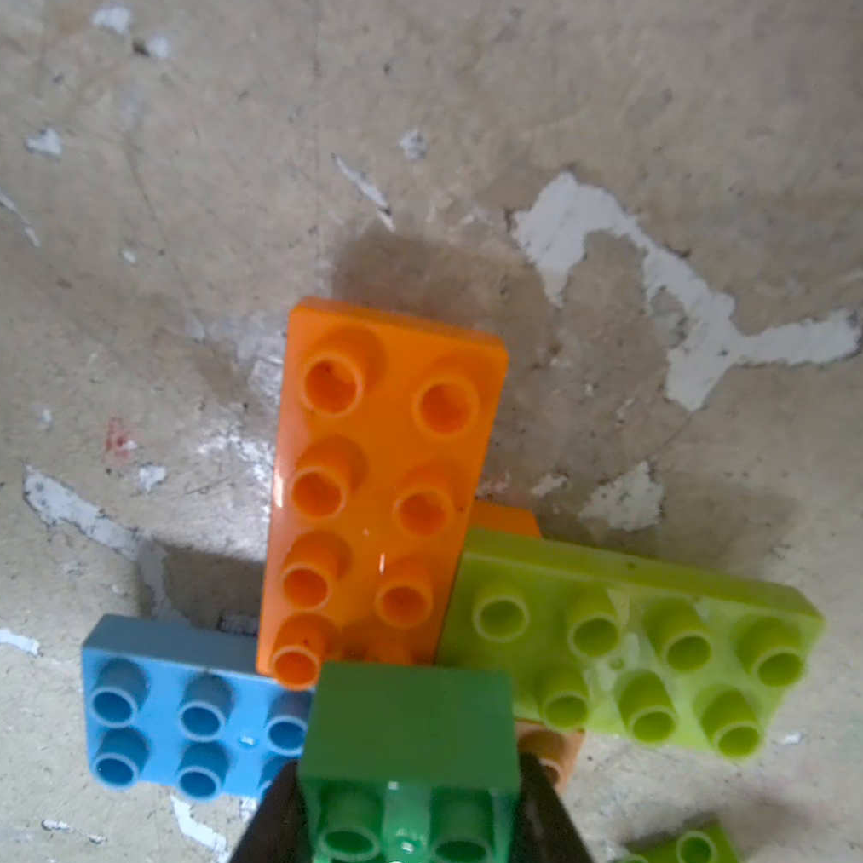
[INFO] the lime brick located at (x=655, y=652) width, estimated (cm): 3
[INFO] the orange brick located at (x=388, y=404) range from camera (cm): 9
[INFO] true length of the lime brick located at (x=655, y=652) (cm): 6
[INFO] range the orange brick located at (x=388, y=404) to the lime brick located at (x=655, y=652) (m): 0.06
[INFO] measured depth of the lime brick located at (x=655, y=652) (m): 0.10
